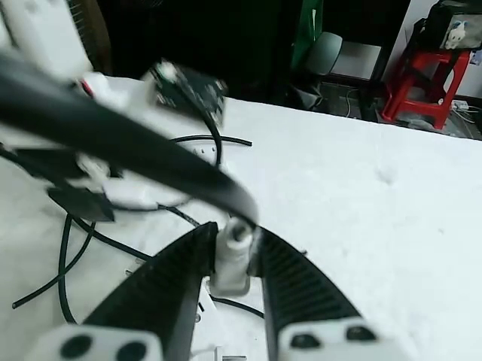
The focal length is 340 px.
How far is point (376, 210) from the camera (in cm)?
35.4
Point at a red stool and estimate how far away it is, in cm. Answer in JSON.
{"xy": [407, 77], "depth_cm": 177.3}
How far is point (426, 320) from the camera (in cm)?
26.9
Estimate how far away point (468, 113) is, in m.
2.096
